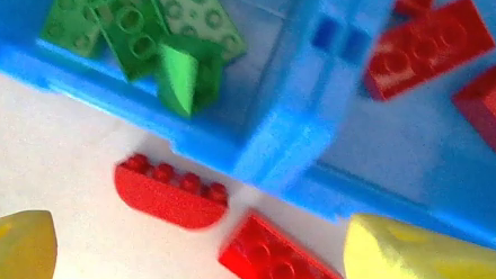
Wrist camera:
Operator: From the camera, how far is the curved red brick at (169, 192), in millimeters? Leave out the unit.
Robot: 230
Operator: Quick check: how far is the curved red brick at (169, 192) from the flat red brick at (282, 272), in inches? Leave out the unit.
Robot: 2.9
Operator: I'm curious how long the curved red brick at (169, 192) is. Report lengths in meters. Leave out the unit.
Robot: 0.062
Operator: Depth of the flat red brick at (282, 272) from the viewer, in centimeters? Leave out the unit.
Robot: 23.4
